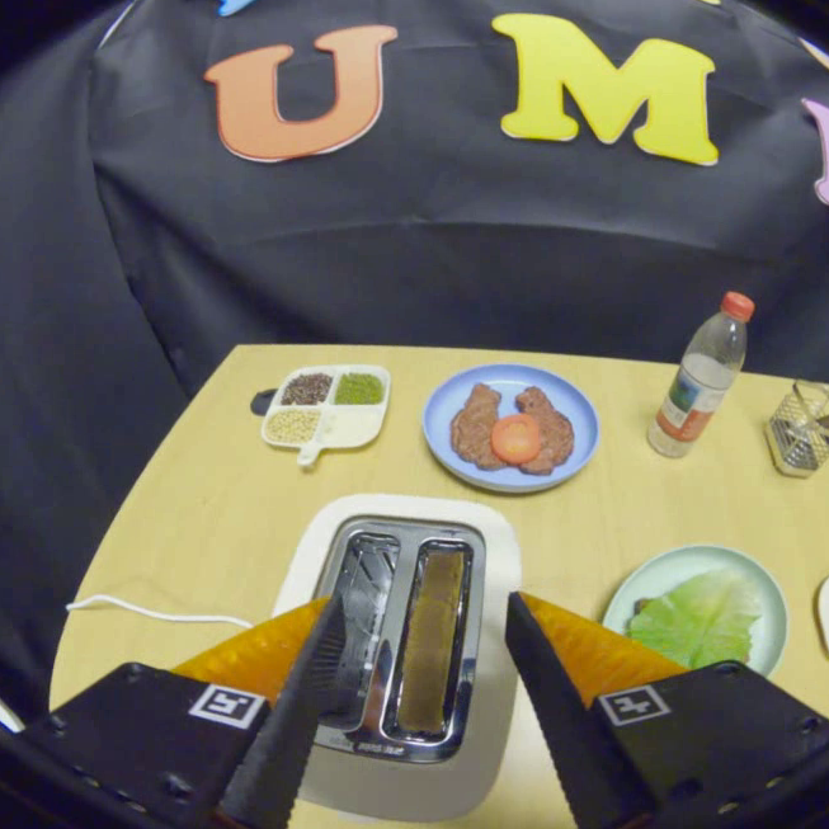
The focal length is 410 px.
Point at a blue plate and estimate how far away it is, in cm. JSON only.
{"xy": [505, 378], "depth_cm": 53.7}
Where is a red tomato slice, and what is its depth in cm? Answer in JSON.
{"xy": [517, 442], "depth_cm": 43.7}
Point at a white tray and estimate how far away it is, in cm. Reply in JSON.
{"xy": [348, 423], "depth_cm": 47.8}
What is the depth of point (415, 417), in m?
0.507
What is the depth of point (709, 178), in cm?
42.8
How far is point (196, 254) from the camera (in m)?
0.600
